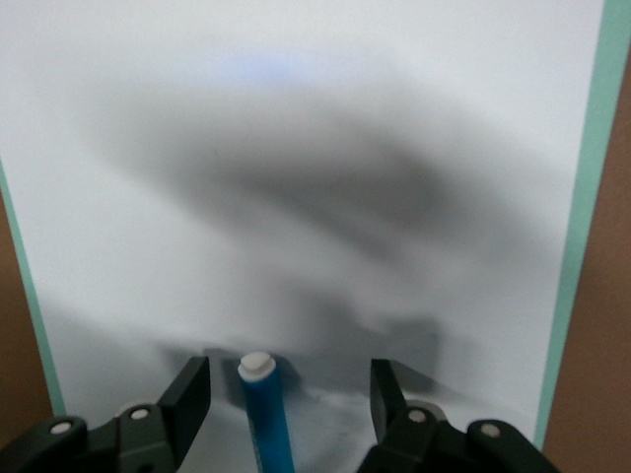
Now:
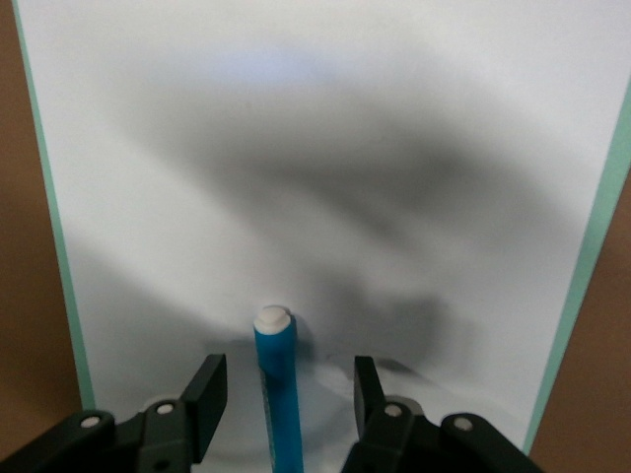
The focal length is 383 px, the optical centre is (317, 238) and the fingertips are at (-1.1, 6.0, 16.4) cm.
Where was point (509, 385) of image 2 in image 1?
[509, 401]
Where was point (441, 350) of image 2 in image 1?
[437, 369]
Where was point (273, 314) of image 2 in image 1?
[257, 360]
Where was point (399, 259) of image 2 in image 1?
[389, 280]
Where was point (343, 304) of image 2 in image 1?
[332, 327]
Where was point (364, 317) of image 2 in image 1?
[354, 341]
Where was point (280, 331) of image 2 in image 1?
[265, 377]
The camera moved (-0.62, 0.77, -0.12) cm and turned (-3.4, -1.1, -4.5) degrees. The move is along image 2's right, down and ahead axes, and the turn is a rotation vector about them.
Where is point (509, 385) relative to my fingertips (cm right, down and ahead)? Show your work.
Match in image 1: (509, 401)
Lens distortion: small
Corrected for the turn = (509, 401) rotated by (3.4, 1.1, 4.5) degrees = (501, 391)
Parallax in x = 501 - 509 = -8 px, too small to triangulate
Depth ≈ 16.1 cm
Right of the camera = (x - centre x) · depth / focal length = (509 - 317) · 16.1 / 383 = 8.1 cm
Down from the camera = (y - centre y) · depth / focal length = (385 - 238) · 16.1 / 383 = 6.2 cm
Offset = (right, down, depth) - fingertips = (8.1, 6.2, 16.1) - (-1.1, 6.0, 16.4) = (9.2, 0.2, -0.3) cm
Between the fingers? no
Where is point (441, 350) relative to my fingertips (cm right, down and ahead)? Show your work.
Match in image 1: (437, 369)
Lens distortion: small
Corrected for the turn = (437, 369) rotated by (3.4, 1.1, 4.5) degrees = (433, 354)
Parallax in x = 433 - 441 = -8 px, too small to triangulate
Depth ≈ 16.0 cm
Right of the camera = (x - centre x) · depth / focal length = (441 - 317) · 16.0 / 383 = 5.2 cm
Down from the camera = (y - centre y) · depth / focal length = (350 - 238) · 16.0 / 383 = 4.7 cm
Offset = (right, down, depth) - fingertips = (5.2, 4.7, 16.0) - (-1.1, 6.0, 16.4) = (6.3, -1.3, -0.4) cm
Between the fingers? no
